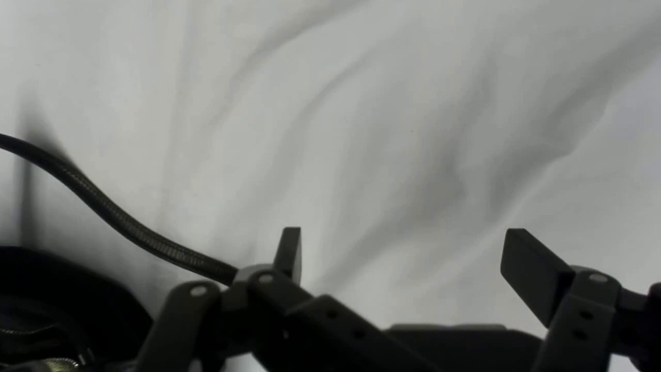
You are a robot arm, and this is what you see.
How far off is the bag near (51, 289) from point (114, 282)?
=> 0.044 m.
How far apart, point to point, are point (390, 17) and point (71, 270)?
=> 0.291 m.
Report the depth value at the bag near (51, 289).
=> 0.263 m.
Work out whether point (114, 282) or point (390, 17) is the more distant one.
=> Point (114, 282).
If I drew a straight line from point (13, 140) to point (413, 159), how long would it be?
=> 0.270 m.
Determine whether point (562, 169) is located at a distance greater than 0.17 m from the camera.
=> Yes.
Point (134, 198) is how far from the camera?
=> 0.283 m.
